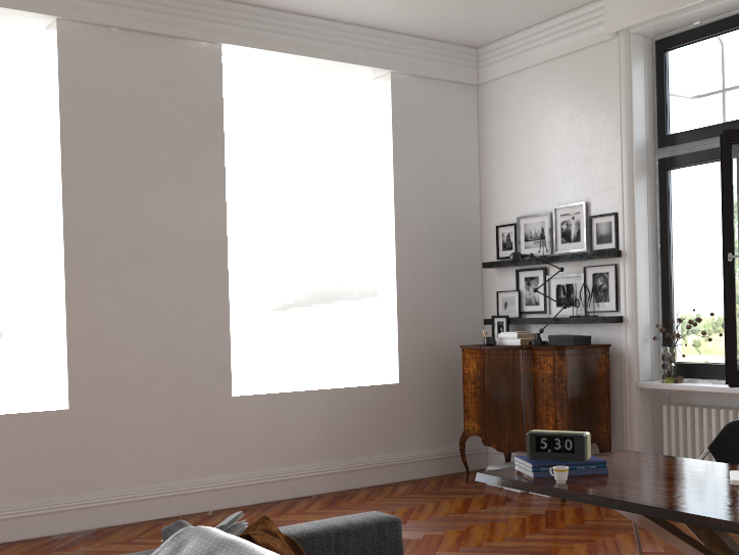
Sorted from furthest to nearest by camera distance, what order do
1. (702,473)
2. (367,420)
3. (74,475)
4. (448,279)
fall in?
(448,279) → (367,420) → (74,475) → (702,473)

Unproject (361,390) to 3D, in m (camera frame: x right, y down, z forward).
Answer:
(-0.07, 0.99, 7.83)

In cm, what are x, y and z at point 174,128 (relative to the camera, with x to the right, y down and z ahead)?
(-149, -114, 700)

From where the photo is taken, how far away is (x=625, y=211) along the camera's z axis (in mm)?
7218

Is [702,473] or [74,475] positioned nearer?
[702,473]

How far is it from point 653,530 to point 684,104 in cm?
440

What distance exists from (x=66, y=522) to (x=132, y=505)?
0.48 metres

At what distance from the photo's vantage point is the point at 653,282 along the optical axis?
728 cm

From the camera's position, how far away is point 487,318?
8606 millimetres

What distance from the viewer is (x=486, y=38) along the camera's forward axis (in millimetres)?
8422

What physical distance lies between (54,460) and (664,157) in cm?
518

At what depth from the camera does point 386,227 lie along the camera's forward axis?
8.23 m

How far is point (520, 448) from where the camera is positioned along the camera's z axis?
23.7 ft

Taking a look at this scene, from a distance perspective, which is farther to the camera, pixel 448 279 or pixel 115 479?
pixel 448 279

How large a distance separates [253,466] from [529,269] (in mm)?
2979

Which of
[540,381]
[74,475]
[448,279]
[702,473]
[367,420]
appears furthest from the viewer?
[448,279]

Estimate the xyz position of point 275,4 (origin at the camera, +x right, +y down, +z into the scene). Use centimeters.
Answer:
(-76, -218, 739)

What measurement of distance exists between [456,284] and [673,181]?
220cm

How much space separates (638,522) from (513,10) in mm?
5120

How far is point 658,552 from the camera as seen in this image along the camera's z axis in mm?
5396

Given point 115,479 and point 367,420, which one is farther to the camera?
point 367,420

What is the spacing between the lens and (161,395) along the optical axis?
6820 mm

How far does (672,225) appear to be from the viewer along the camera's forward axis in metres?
7.22
